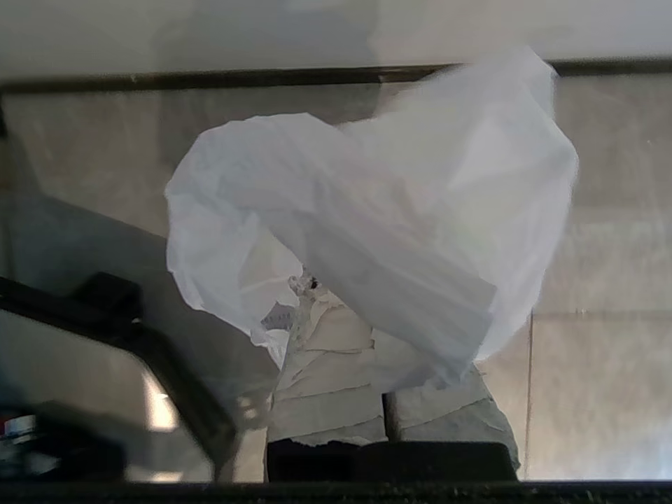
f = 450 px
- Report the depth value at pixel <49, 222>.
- Depth: 0.704 m.
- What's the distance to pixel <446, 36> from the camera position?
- Approximately 0.545 m.
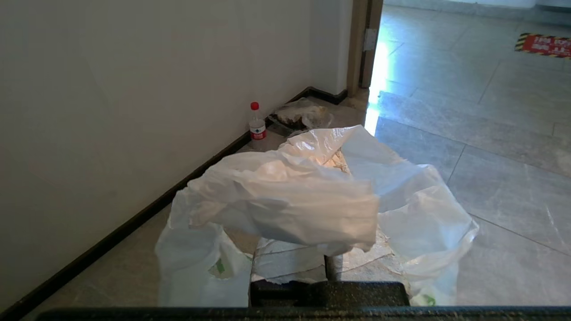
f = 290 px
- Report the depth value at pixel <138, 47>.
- Depth: 0.766 m.
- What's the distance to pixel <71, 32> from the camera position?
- Approximately 0.639 m.
